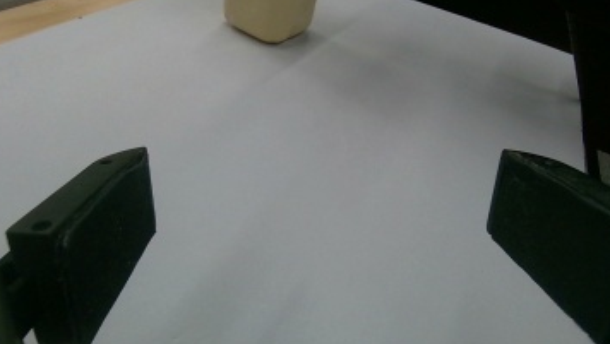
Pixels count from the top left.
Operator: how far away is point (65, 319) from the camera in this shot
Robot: 0.065 metres.
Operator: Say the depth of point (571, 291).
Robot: 0.077 metres.
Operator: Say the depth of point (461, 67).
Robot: 0.441 metres.
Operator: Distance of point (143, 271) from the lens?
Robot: 0.201 metres.
